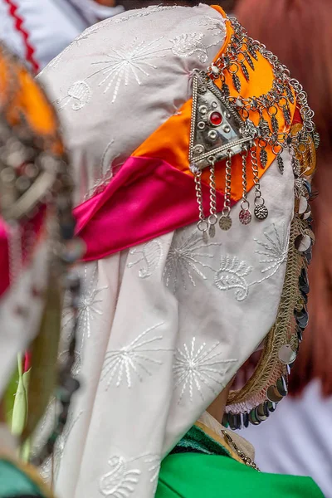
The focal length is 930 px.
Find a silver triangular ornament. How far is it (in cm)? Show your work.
Location: (215, 125)
Endpoints: (204, 73), (222, 158)
Span in pixels = sqrt((222 - 204)^2 + (158 - 73)^2) = 87 px
Physical span ≈ 6.5 cm
Distance from the camera = focal length * physical span / span in pixels = 930 * 6.5 / 87 = 69.5 cm
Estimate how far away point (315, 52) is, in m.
0.95
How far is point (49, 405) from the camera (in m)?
0.47
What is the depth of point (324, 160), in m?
0.94
